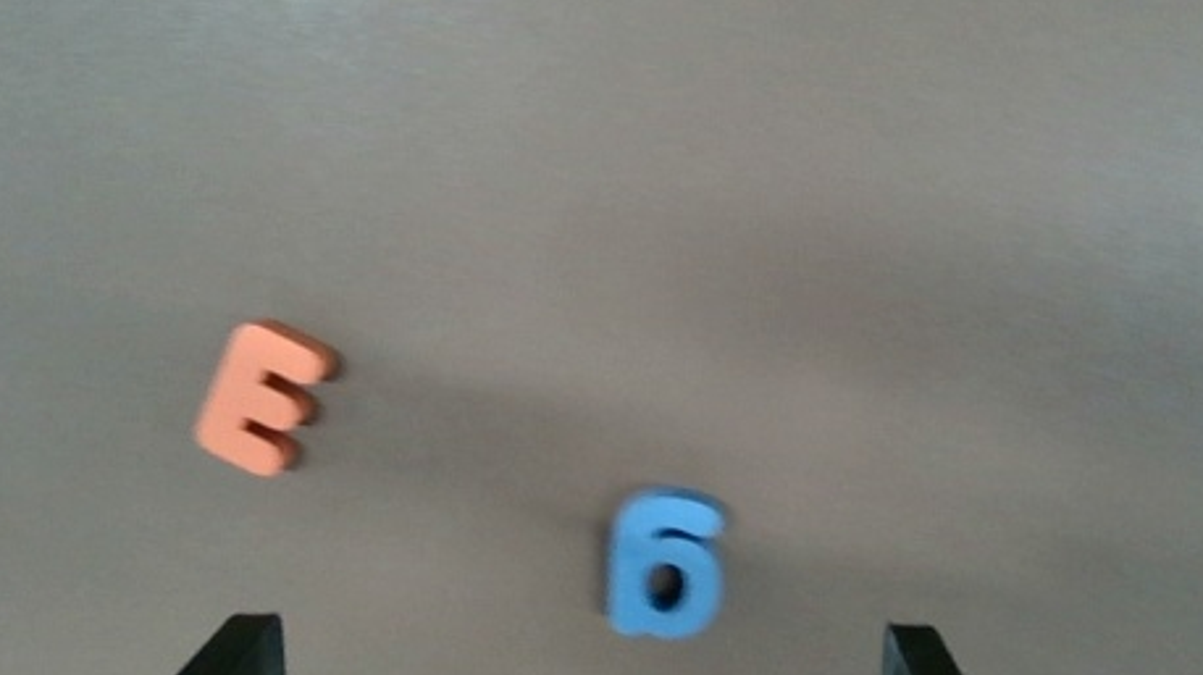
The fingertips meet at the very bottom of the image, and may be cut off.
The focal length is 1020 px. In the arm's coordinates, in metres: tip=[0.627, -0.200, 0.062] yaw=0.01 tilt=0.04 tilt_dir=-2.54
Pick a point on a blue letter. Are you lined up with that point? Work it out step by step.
Blue letter: pixel (660, 566)
Spot straight below the gripper: (612, 539)
Gap right in the picture ~ 0.011 m
Gap up in the picture ~ -0.009 m
Picture right, in the arm's axes = (cos(yaw), sin(yaw)) = (cos(0.01), sin(0.01)) = (1.000, 0.010)
Picture up, in the arm's axes = (-sin(yaw), cos(yaw)) = (-0.010, 1.000)
Move = gap right * picture right + gap up * picture up = 0.011 * (1.000, 0.010) + (-0.009) * (-0.010, 1.000) = (0.011, -0.009) m
New position = tip + move = (0.627, -0.200) + (0.011, -0.009) = (0.638, -0.209) m
Length of the move = sqrt(0.011**2 + (-0.009)**2) = 0.014 m
Lined up (within 0.02 m)? 0.014 < 0.02, so yes
